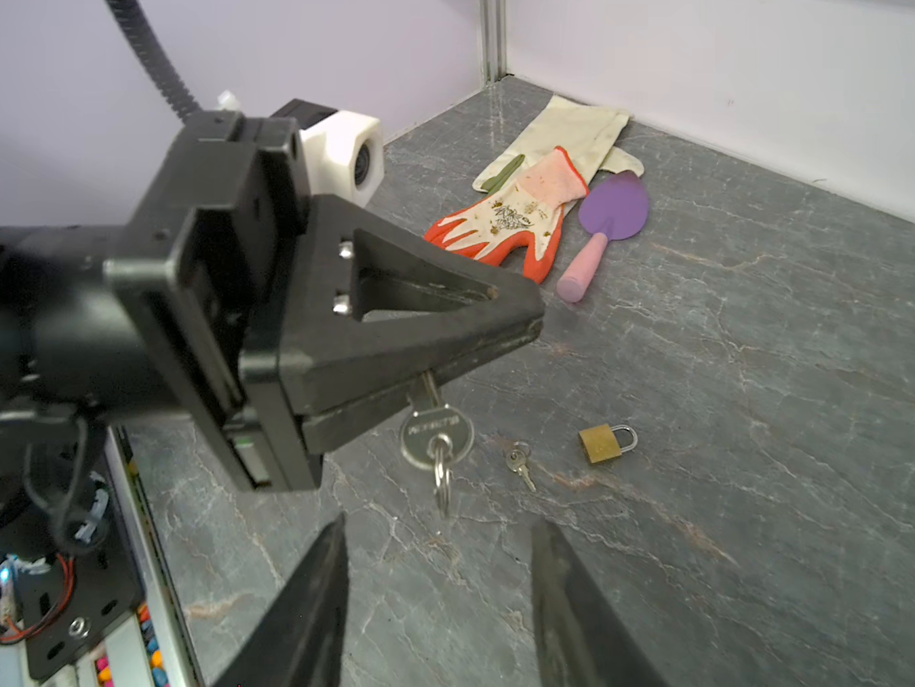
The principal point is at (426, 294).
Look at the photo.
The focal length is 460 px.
**Camera-frame coordinates of the orange-and-white glove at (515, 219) (x right, y down, z forward), in cm?**
8.6, -7.2, 51.6

**What translation, in cm, carries the fingertip point onto the brass padlock? Express it along the camera axes: x right, y down, z forward.**
12.6, 5.7, 25.6

**Could you work out the 3D offset from the gripper's fingertips to the pink handle? Three numbers please, in cm, along the camera axes: x right, y down, z forward.**
13.0, -6.1, 33.0

**Suppose the fingertips of the gripper sit at the origin. Along the camera axes, x right, y down, z forward, where is the small silver key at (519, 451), in cm?**
6.5, 7.0, 26.7

